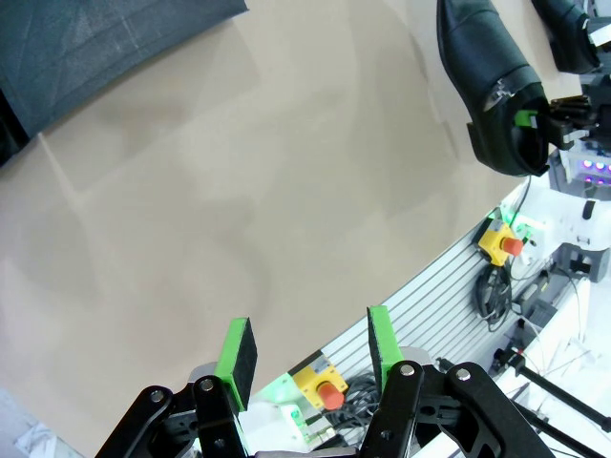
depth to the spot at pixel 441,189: 18.2 in.
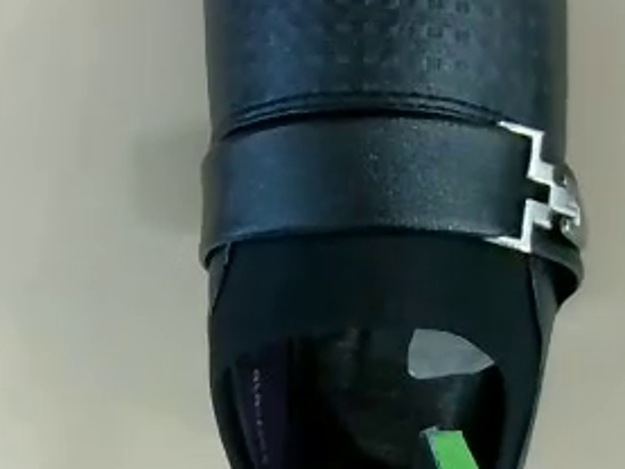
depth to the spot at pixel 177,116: 9.4 in.
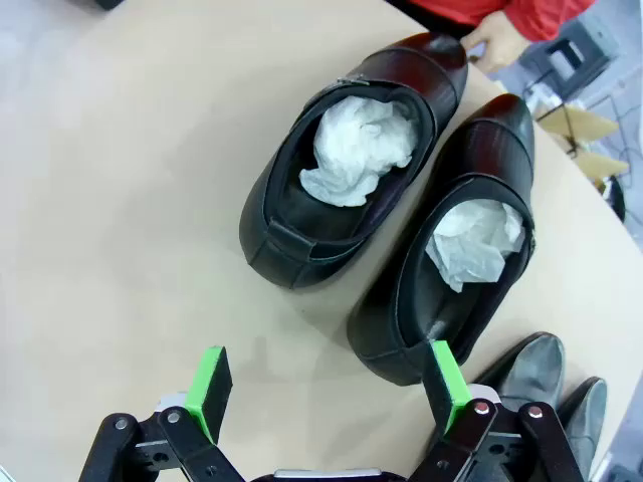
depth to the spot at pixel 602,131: 45.2 in.
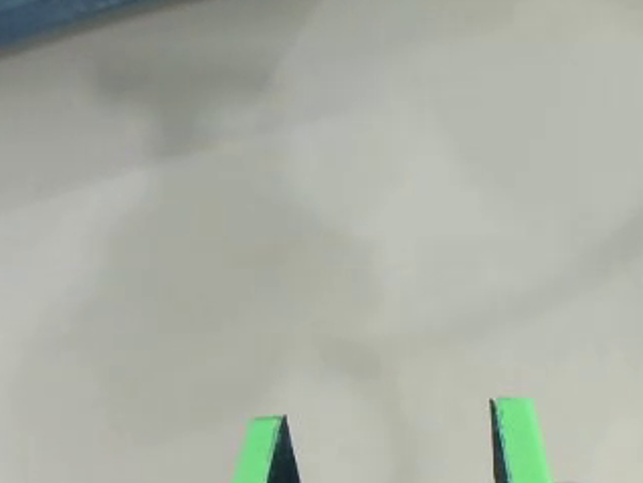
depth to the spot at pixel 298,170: 13.9 in.
